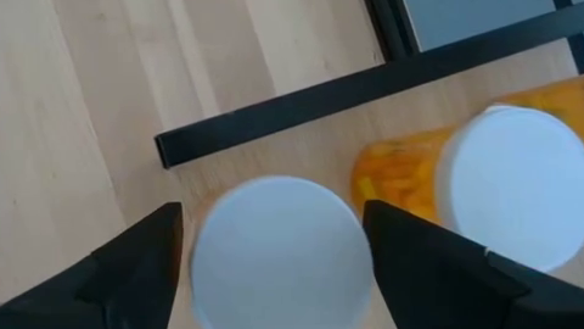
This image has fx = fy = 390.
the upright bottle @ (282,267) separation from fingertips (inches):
0.8
